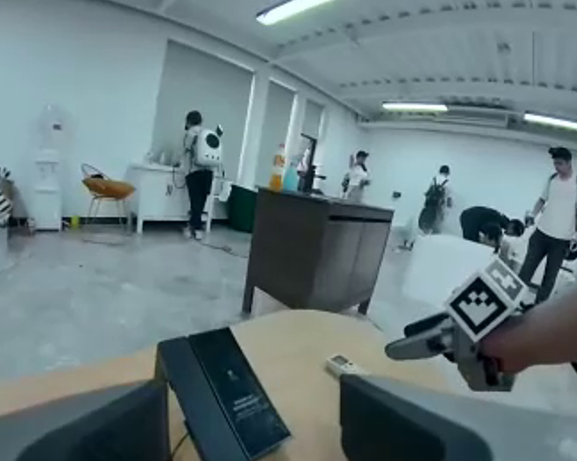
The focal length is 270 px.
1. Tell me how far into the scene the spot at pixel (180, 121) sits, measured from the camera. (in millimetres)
approx. 3266 millimetres
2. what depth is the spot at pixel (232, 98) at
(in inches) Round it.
approx. 149 inches
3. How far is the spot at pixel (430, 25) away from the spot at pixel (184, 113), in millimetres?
approx. 3056 millimetres
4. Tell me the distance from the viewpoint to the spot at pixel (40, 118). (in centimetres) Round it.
approx. 200 centimetres
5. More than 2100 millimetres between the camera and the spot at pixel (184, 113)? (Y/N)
Y
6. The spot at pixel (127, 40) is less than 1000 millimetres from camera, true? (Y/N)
N
